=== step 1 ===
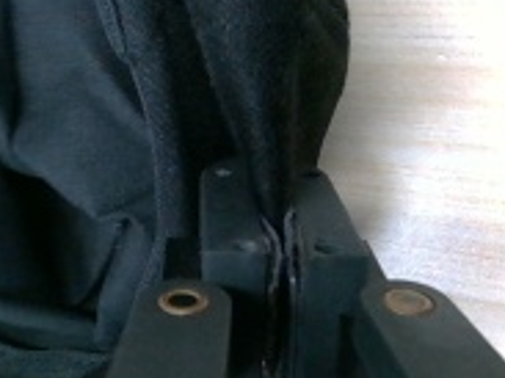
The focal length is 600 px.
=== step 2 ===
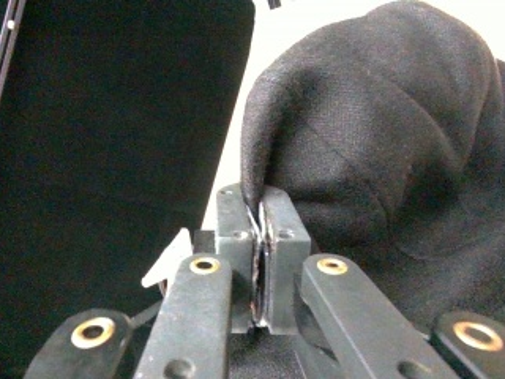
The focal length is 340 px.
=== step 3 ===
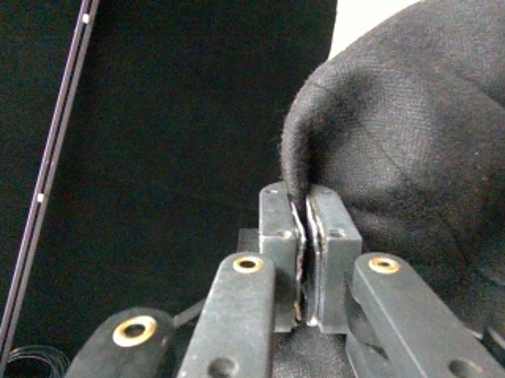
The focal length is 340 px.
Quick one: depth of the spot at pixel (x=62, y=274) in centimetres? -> I'd say 111.7 cm.
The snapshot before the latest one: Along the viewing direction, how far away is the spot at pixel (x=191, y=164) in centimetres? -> 130.1 cm or so.
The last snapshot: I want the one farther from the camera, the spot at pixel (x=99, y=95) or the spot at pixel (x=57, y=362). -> Farther: the spot at pixel (x=57, y=362)
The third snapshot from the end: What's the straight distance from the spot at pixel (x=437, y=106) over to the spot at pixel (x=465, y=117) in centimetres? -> Estimated: 0.8 cm.
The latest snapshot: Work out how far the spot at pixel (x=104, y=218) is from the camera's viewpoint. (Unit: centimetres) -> 111.2 cm.
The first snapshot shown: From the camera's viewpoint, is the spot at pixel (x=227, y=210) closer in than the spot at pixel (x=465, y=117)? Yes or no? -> Yes.
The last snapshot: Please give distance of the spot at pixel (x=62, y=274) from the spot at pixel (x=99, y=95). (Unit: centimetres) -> Best guess: 58.2 cm.
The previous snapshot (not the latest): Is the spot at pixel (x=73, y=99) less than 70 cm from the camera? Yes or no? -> No.
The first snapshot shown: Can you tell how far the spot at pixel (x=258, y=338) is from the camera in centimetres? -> 8.4 cm from the camera.
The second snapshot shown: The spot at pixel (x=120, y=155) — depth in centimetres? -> The spot at pixel (x=120, y=155) sits about 114.4 cm away.
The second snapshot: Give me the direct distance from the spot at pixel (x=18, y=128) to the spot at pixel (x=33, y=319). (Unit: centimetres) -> Looks like 66.8 cm.
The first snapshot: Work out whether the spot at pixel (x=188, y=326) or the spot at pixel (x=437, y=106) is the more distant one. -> the spot at pixel (x=437, y=106)
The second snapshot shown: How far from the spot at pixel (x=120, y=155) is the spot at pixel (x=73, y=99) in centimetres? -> Looks like 23.4 cm.
